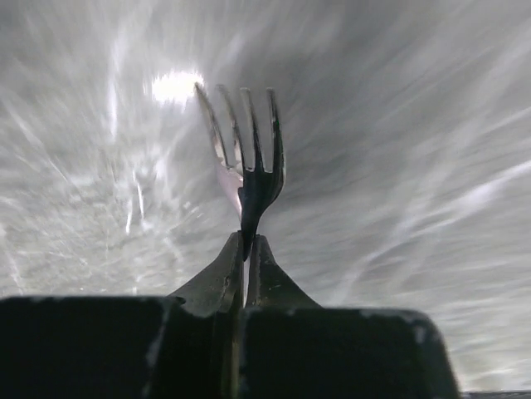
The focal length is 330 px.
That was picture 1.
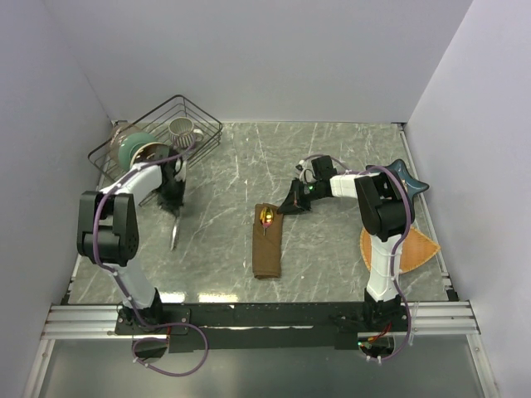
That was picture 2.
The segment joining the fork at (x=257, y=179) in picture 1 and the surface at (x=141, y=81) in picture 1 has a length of 6 cm.
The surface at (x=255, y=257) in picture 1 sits 11 cm from the camera.
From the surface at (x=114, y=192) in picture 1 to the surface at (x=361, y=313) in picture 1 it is 15 cm.
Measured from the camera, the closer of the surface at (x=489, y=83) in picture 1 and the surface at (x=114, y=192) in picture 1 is the surface at (x=489, y=83) in picture 1.
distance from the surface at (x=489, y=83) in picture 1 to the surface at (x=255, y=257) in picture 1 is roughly 11 cm
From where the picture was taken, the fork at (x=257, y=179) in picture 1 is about 14 cm away.
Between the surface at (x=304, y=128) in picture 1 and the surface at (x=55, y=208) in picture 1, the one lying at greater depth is the surface at (x=55, y=208) in picture 1.
